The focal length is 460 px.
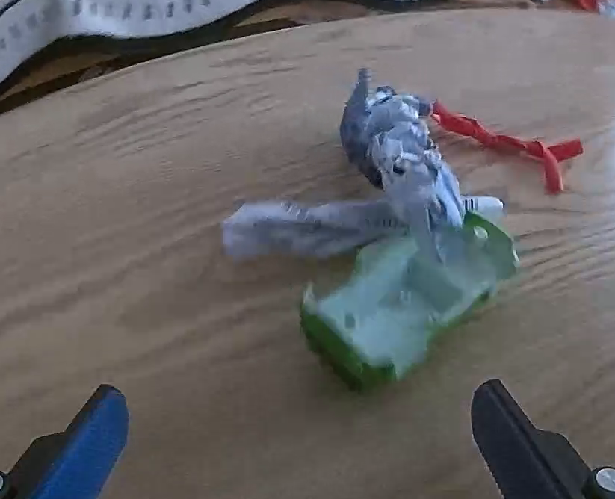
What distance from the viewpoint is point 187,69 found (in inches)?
10.82

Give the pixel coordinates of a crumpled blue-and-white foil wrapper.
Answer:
(389,181)

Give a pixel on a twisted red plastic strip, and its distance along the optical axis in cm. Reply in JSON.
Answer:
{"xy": [503, 140], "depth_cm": 21.4}

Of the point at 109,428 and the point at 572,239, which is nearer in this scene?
the point at 109,428

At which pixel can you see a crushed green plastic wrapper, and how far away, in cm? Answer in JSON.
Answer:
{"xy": [406, 312], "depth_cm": 12.9}

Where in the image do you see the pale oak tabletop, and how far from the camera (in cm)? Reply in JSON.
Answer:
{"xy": [9, 316], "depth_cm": 15.8}

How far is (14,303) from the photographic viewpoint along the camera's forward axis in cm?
16.3

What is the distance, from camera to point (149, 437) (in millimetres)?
130

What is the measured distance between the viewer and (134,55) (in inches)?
26.14

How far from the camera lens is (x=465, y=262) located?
5.53 inches

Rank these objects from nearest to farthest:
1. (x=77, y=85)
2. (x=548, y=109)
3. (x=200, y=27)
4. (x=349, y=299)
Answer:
(x=349, y=299) → (x=548, y=109) → (x=77, y=85) → (x=200, y=27)

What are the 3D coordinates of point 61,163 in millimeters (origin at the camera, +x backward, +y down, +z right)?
(-220, -47, -132)

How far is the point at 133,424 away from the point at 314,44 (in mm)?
260

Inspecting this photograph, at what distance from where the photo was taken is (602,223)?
0.18m

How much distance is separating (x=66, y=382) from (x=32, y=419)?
0.02 meters

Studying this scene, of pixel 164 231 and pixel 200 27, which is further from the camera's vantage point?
pixel 200 27

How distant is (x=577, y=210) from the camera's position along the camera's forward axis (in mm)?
189

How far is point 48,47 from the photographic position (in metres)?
0.60

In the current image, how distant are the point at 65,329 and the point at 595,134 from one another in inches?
11.52

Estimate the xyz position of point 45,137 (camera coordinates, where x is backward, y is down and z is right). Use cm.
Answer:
(-23.8, -6.9, -15.6)

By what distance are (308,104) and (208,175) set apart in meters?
0.07
